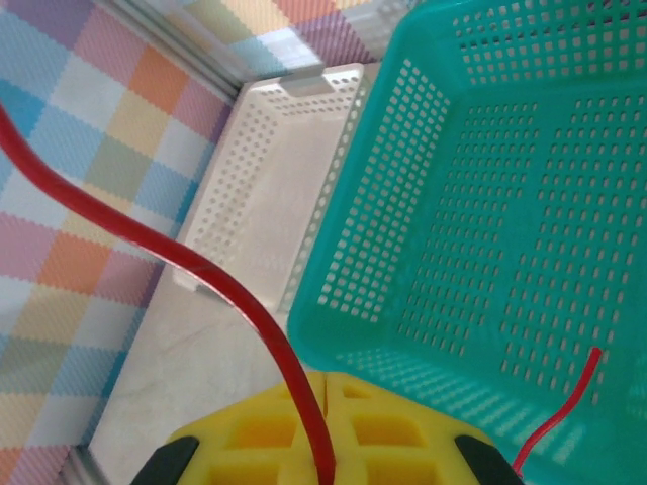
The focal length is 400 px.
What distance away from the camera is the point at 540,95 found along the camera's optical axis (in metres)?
0.376

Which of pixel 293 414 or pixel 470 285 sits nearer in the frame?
pixel 293 414

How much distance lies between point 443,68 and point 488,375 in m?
0.297

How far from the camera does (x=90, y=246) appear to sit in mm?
663

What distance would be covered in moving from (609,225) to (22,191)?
724mm

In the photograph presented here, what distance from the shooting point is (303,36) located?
0.579m

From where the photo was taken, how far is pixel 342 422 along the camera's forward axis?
68 millimetres

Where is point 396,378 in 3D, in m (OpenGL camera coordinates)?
(0.060, -0.104, -0.307)

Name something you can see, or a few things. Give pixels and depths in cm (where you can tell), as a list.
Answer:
- red cable (207, 275)
- teal basket (485, 202): 37.8 cm

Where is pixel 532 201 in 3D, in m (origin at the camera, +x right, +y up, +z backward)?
(0.189, 0.038, -0.349)

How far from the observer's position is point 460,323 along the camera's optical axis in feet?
1.155

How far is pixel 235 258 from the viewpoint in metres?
0.575

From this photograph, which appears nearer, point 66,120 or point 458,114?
point 458,114

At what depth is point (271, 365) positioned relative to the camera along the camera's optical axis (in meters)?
0.477

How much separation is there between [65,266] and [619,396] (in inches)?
28.50

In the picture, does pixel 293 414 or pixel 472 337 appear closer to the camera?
pixel 293 414

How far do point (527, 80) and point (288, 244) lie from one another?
321 millimetres

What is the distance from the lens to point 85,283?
0.667 metres
